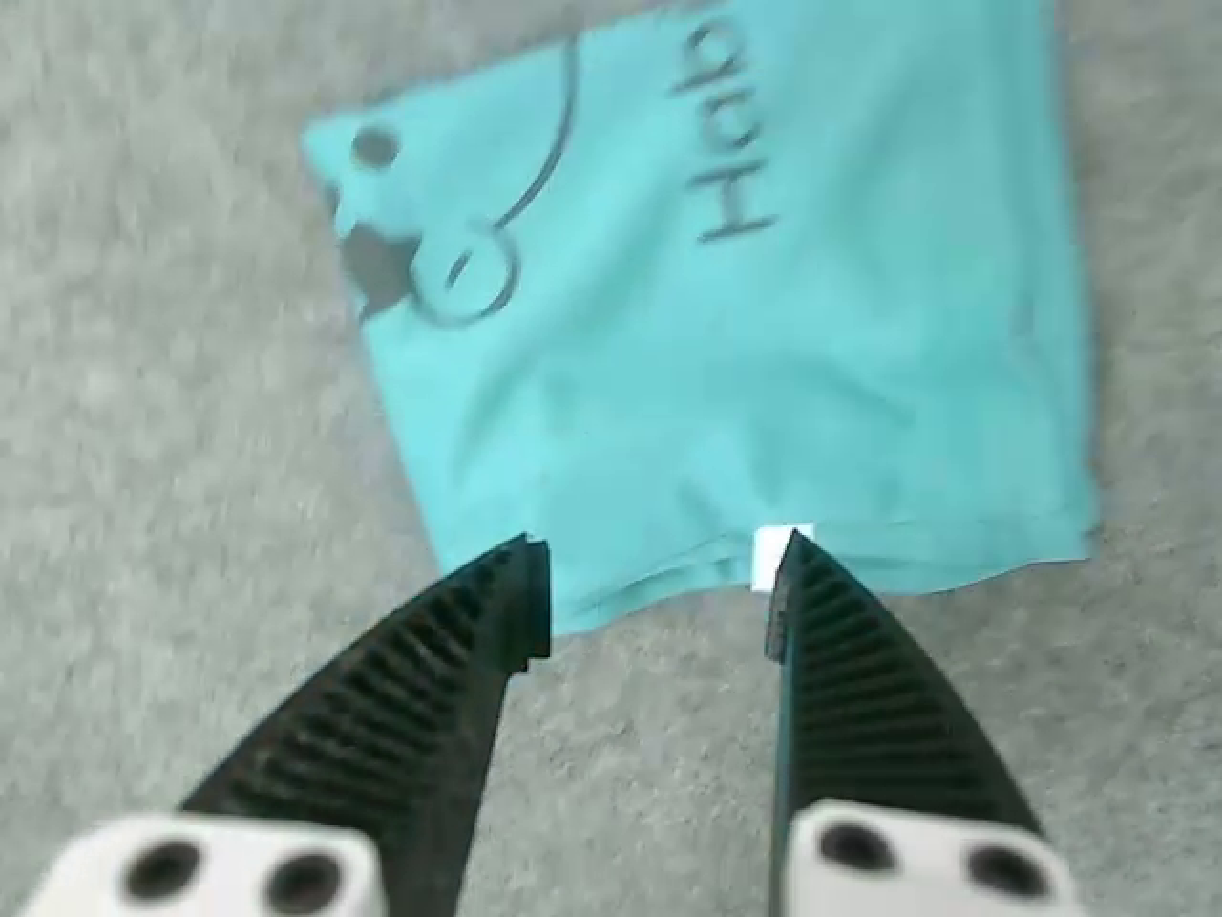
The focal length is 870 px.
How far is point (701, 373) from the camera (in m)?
0.21
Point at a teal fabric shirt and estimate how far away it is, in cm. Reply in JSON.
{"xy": [707, 276], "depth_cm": 20.7}
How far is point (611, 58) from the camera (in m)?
0.20
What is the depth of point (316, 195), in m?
0.22
